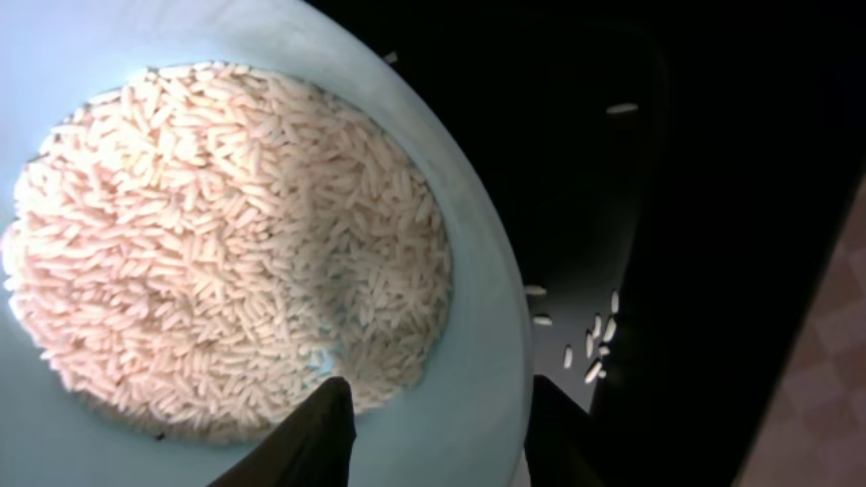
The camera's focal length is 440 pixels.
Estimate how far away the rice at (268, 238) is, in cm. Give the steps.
Real span ≈ 9.7 cm
Edge pixels: (10, 302), (431, 198)
Apparent span = sqrt((431 - 10)^2 + (302 - 198)^2) = 434 px
Depth = focal length * real span / apparent span = 440 * 9.7 / 434 = 9.8 cm
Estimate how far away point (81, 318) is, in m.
0.098
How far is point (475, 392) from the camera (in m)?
0.095
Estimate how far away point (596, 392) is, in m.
0.118
